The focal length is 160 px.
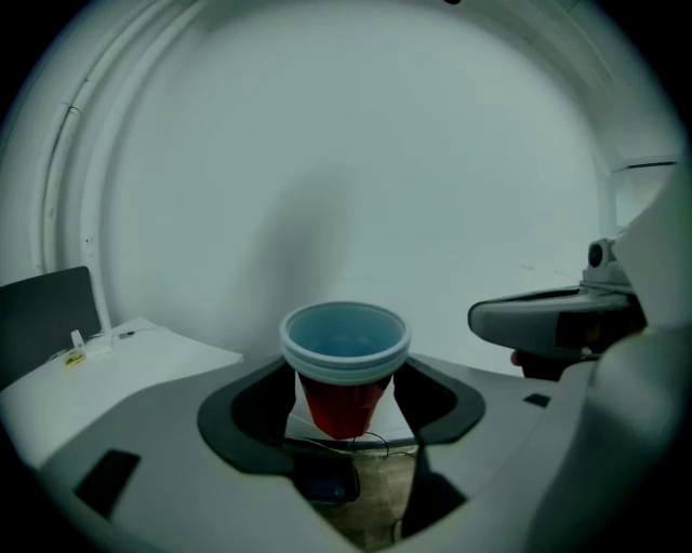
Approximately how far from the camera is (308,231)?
44.4cm

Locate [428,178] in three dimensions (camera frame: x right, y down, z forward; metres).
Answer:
(0.250, -0.297, 0.420)

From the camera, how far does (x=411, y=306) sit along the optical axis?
1.613 feet

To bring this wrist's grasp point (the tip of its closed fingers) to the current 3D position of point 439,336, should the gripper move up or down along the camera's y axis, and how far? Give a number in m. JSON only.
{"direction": "down", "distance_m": 0.162}

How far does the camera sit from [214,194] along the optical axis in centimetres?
41.3

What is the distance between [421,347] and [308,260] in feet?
1.59

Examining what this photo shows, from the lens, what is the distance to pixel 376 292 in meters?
0.48

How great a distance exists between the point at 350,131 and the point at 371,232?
0.32 meters

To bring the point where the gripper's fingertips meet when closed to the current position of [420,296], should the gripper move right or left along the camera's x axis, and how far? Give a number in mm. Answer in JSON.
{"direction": "right", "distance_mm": 225}

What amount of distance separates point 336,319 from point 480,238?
592 millimetres

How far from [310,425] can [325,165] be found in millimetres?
1054

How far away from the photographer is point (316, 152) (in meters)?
0.40

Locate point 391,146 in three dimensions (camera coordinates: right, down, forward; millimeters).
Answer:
(137, -390, 402)

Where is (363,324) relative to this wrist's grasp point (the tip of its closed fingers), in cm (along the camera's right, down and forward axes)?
(0.5, -1.8, 0.9)

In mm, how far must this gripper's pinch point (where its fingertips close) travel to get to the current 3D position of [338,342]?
15

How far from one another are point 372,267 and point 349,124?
0.45m

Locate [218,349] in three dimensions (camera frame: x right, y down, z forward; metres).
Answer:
(-0.378, 0.218, 0.391)

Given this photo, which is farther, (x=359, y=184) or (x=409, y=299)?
(x=409, y=299)

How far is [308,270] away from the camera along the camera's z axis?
0.46 m

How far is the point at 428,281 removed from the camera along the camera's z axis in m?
0.48

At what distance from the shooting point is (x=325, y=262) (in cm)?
46.1

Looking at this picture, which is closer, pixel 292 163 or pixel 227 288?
pixel 292 163

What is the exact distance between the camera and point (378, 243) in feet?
1.49

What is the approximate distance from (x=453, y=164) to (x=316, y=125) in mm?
448

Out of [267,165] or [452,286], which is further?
[452,286]
